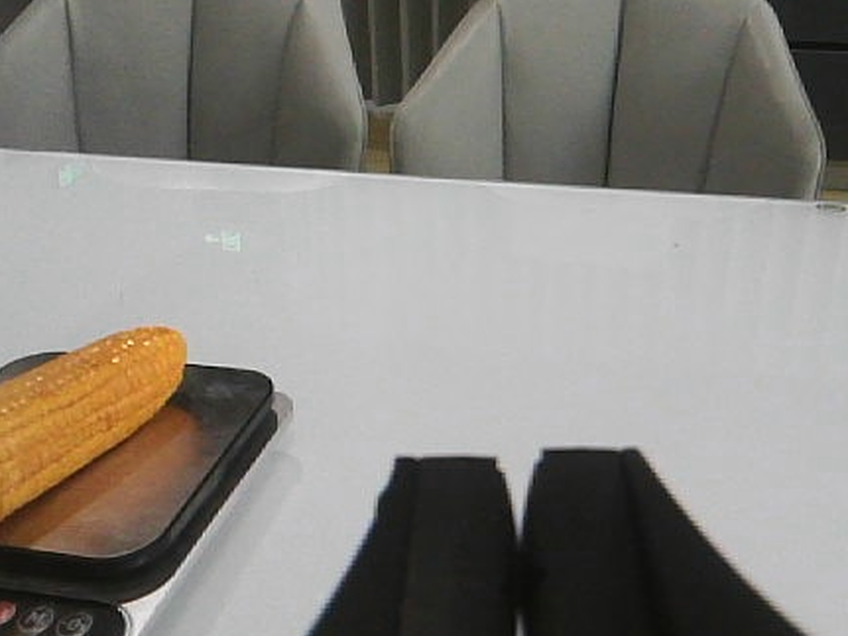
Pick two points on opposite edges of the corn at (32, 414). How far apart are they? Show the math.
True size: about 4.3 cm
Opposite edges: (11, 380), (70, 473)
Size in pixels = sqrt((70 - 11)^2 + (473 - 380)^2) = 110 px
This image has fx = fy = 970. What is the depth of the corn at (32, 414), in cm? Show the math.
Depth = focal length * true size / size in pixels = 970 * 4.3 / 110 = 37.9 cm
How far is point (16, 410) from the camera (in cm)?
36.8
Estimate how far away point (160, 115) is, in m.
1.253
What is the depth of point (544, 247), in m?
0.760
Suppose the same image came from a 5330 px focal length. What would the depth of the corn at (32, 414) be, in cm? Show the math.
Depth = focal length * true size / size in pixels = 5330 * 4.3 / 110 = 208.4 cm
